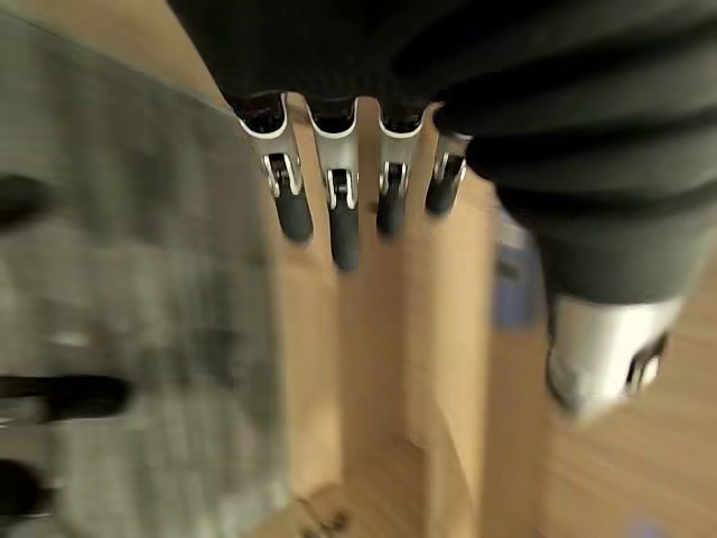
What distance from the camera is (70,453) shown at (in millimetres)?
565

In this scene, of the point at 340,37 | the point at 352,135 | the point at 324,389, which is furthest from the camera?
the point at 324,389

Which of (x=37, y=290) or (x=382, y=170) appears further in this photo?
(x=37, y=290)

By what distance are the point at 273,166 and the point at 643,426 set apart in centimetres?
70.4

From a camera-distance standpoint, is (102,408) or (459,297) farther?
(102,408)

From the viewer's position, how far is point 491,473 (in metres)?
0.514

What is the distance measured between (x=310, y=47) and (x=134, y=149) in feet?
2.097

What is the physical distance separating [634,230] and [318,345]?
2.355 feet

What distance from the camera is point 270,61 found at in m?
0.067

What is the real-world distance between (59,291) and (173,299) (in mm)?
155

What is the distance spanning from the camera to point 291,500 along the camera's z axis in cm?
80.3

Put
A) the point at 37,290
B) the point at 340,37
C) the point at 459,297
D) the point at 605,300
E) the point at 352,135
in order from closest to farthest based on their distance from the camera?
the point at 340,37 < the point at 605,300 < the point at 352,135 < the point at 459,297 < the point at 37,290

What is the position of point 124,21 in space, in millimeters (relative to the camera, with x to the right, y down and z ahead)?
(-306, -335, 439)

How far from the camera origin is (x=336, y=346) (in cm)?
78.3

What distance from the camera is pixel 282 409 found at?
0.806m

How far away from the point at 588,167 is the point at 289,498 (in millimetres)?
942

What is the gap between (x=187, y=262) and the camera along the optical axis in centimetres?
63.3

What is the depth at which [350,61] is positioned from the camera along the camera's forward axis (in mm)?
62

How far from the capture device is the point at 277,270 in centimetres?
74.2

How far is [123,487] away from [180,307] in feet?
1.107

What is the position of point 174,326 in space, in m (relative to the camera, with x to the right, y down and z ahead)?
(-0.350, 0.075, 0.636)

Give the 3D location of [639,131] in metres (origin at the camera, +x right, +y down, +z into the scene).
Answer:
(0.036, -0.020, 0.046)

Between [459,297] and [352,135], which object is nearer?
[352,135]
